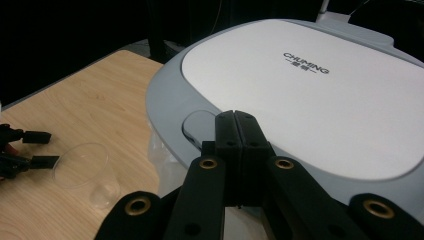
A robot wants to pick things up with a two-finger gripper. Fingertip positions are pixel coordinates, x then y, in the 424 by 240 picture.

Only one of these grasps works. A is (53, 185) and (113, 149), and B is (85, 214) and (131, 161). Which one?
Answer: A

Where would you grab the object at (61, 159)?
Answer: [[57, 195], [117, 154]]

